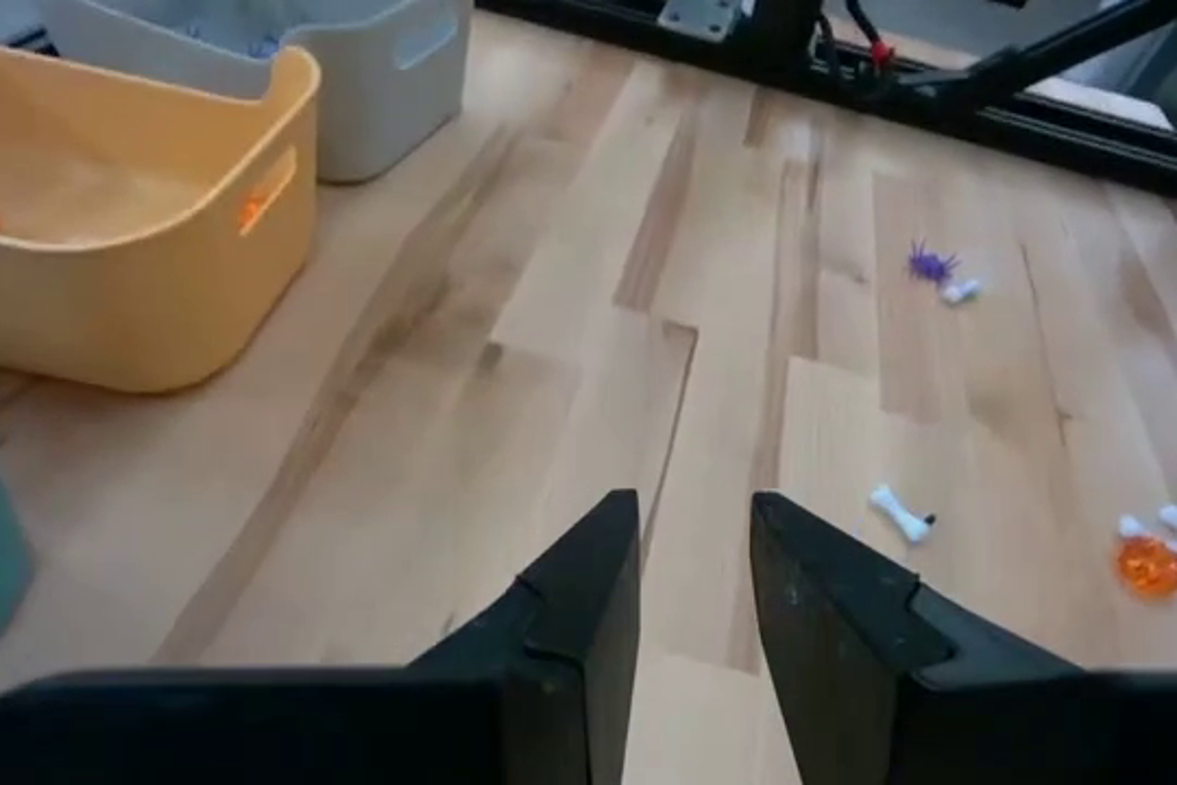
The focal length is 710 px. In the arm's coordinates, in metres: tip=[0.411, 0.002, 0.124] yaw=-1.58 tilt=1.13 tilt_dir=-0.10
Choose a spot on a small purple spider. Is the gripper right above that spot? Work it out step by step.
Small purple spider: pixel (929, 269)
Where the gripper would land: (588, 773)
Offset right in the image ~ 0.180 m
Offset up in the image ~ 0.266 m
Image right, in the arm's axes = (cos(yaw), sin(yaw)) = (cos(-1.58), sin(-1.58)) = (-0.009, -1.000)
Image up, in the arm's axes = (-sin(yaw), cos(yaw)) = (1.000, -0.009)
Move = offset right * image right + offset up * image up = 0.180 * (-0.009, -1.000) + 0.266 * (1.000, -0.009) = (0.264, -0.182) m
Goal = tip + move = (0.411, 0.002) + (0.264, -0.182) = (0.675, -0.180) m
Length of the move = sqrt(0.264**2 + (-0.182)**2) = 0.321 m
Lined up (within 0.02 m)? 0.321 >= 0.02, so no
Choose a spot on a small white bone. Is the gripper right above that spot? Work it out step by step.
Small white bone: pixel (912, 524)
Where the gripper would land: (588, 773)
Offset right in the image ~ 0.121 m
Offset up in the image ~ 0.093 m
Image right, in the arm's axes = (cos(yaw), sin(yaw)) = (cos(-1.58), sin(-1.58)) = (-0.009, -1.000)
Image up, in the arm's axes = (-sin(yaw), cos(yaw)) = (1.000, -0.009)
Move = offset right * image right + offset up * image up = 0.121 * (-0.009, -1.000) + 0.093 * (1.000, -0.009) = (0.092, -0.122) m
Goal = tip + move = (0.411, 0.002) + (0.092, -0.122) = (0.503, -0.120) m
Length of the move = sqrt(0.092**2 + (-0.122)**2) = 0.153 m
Lined up (within 0.02 m)? 0.153 >= 0.02, so no
